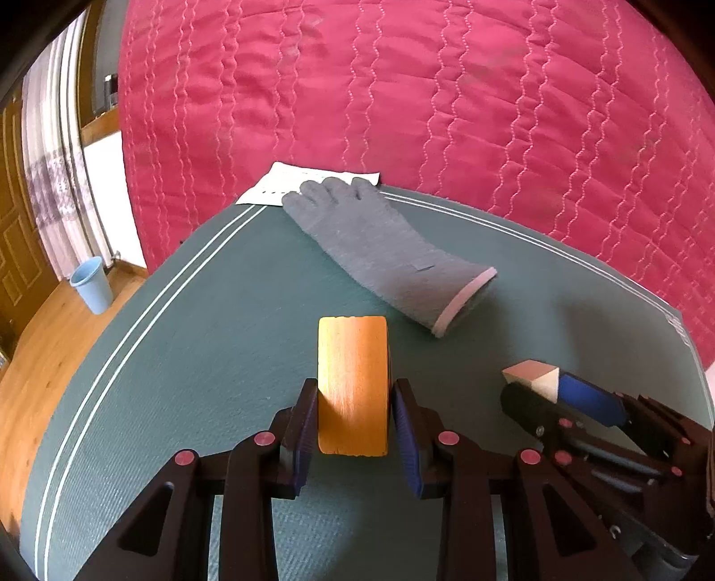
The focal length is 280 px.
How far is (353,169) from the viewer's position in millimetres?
319

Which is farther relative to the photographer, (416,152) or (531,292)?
(416,152)

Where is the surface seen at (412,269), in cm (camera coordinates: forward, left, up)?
(18.8, -3.7, 3.1)

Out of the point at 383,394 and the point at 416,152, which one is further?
the point at 416,152

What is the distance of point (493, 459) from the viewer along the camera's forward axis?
0.229 ft

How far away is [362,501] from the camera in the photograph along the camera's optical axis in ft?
0.341

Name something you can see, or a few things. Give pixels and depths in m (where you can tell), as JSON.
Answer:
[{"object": "cube", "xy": [532, 379], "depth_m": 0.131}, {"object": "orange wooden block", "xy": [352, 384], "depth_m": 0.107}, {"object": "white paper", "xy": [286, 188]}, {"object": "grey glove", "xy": [384, 250], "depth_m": 0.197}, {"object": "blue cup", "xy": [92, 284]}, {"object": "red quilt", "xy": [446, 102], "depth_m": 0.236}]

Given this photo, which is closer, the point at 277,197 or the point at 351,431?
the point at 351,431

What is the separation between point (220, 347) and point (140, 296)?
0.317ft

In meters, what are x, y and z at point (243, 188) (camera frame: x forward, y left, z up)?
(0.362, 0.174, 0.190)

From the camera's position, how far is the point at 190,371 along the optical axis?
137 millimetres

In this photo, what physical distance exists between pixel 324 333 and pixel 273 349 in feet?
0.181

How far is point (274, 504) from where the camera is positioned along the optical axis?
0.098 m

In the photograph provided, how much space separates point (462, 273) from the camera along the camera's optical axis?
181mm

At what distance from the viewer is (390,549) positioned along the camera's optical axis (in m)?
0.088

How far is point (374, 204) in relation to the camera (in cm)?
23.1

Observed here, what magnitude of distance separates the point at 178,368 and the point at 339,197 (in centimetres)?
19.3

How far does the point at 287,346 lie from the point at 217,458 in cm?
9.0
